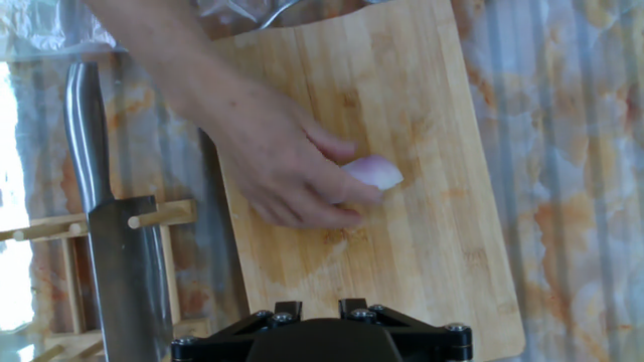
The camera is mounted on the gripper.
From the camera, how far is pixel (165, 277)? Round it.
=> 0.43 m
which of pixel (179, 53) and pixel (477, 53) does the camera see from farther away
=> Pixel (477, 53)
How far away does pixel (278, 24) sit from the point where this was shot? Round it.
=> 0.43 m
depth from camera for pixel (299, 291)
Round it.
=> 0.42 m
